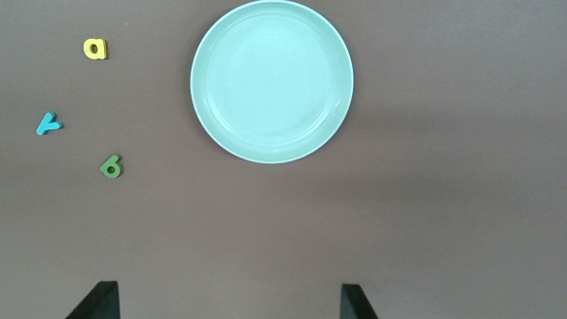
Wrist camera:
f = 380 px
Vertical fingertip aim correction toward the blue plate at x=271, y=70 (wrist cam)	Up
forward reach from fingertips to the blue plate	324 millimeters
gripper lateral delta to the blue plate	31 millimeters right
